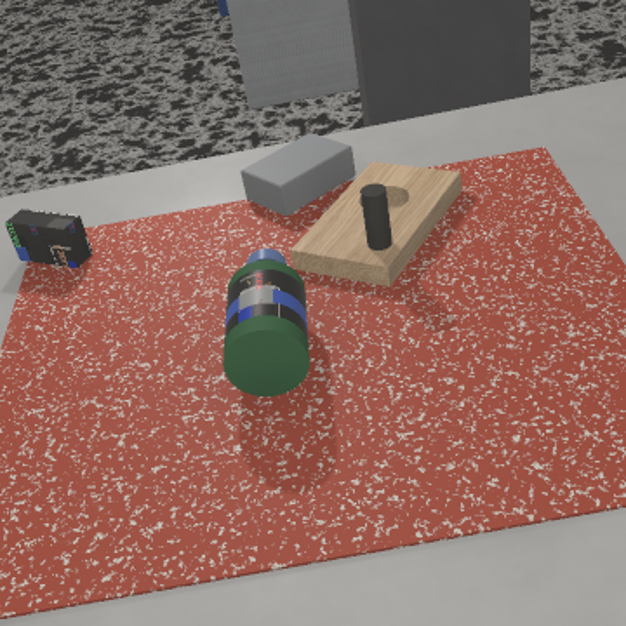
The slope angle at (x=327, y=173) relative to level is 89 deg.
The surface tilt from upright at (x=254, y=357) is 0 deg.
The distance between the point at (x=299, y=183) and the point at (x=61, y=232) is 20.0 centimeters.
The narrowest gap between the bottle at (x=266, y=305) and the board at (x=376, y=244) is 2.9 centimeters.
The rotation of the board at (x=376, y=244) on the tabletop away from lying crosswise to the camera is 61 deg.
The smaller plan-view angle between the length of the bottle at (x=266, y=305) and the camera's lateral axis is 88 deg.
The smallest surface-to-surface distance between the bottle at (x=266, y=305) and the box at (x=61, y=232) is 17.0 centimeters.
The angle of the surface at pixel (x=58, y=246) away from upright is 0 deg.
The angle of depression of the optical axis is 36 deg.
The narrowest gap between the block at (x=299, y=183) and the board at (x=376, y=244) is 1.9 centimeters.
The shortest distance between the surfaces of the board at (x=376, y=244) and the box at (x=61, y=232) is 18.4 centimeters.
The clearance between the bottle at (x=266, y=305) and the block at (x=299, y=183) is 11.3 centimeters.
